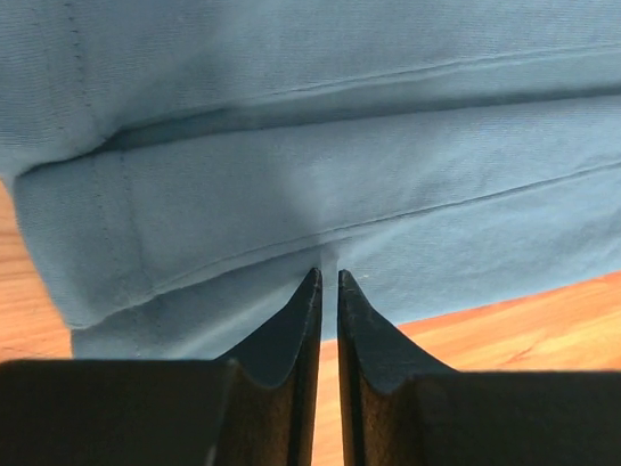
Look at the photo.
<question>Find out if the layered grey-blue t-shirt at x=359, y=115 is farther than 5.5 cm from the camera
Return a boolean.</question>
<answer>True</answer>
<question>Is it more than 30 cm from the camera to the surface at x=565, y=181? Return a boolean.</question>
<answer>False</answer>
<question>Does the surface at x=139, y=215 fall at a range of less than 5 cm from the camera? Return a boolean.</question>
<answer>False</answer>
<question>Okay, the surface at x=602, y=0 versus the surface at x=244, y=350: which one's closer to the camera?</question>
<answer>The surface at x=244, y=350.</answer>
